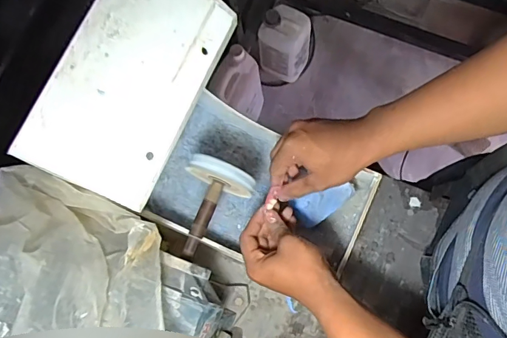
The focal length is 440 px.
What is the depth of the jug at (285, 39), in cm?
140.5
